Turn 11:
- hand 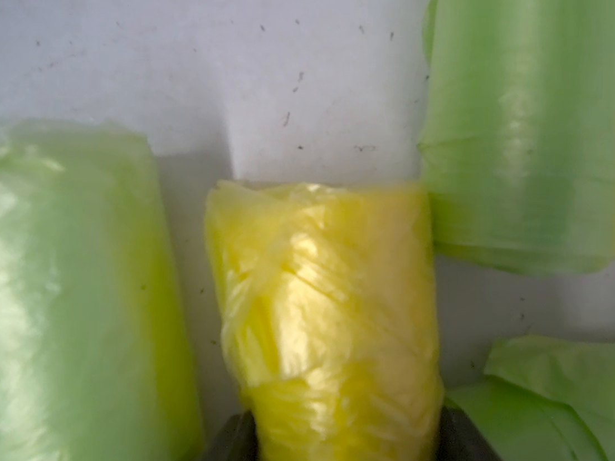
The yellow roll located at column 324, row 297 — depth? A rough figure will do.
0.07 m.
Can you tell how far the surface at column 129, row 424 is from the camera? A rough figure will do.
0.08 m.
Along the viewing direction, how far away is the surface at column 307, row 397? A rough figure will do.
0.07 m.
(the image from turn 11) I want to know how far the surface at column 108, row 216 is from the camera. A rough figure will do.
0.07 m.
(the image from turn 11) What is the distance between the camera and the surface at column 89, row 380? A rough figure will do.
0.07 m.
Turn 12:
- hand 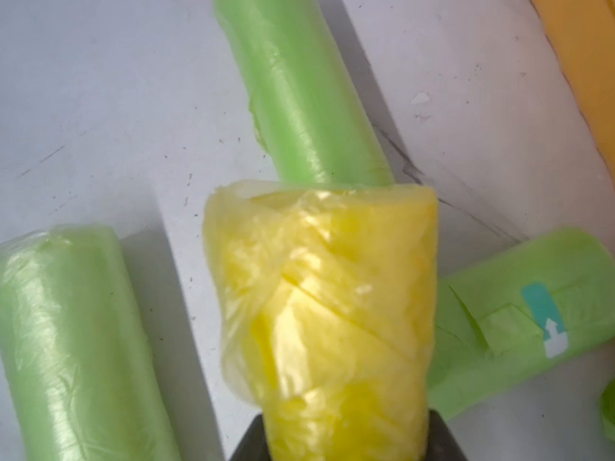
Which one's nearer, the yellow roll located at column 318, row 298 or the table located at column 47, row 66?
The yellow roll.
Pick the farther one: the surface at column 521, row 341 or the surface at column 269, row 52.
The surface at column 269, row 52.
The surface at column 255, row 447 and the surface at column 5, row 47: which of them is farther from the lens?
The surface at column 5, row 47.
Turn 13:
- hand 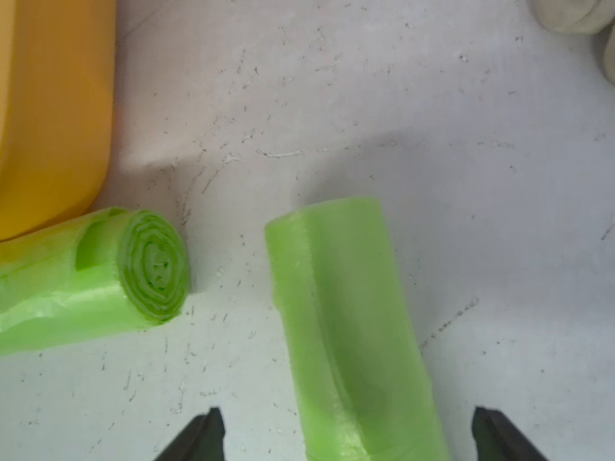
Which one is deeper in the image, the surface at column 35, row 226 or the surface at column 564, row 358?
The surface at column 35, row 226.
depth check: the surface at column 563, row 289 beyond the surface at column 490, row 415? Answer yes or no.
Yes.
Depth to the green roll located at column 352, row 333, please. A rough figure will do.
0.13 m.
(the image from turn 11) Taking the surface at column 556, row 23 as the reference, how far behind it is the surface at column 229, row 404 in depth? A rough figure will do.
0.04 m.
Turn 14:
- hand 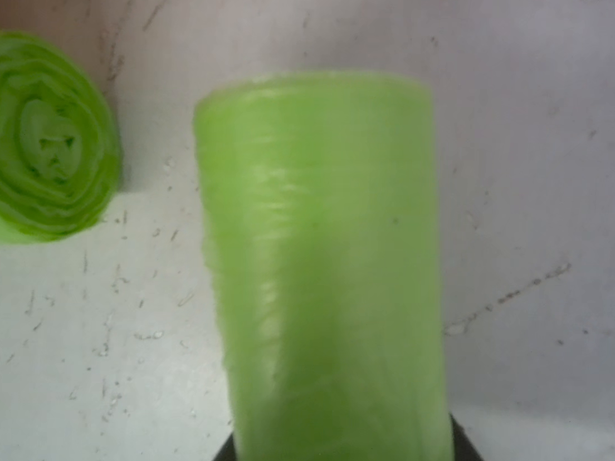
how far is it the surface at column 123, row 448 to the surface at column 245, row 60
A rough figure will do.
0.13 m.
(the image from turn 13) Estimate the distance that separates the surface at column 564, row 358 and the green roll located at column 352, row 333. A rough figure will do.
0.10 m.
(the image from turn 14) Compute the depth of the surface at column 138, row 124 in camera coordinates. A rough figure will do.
0.12 m.
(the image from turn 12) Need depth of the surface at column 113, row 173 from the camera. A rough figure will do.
0.21 m.
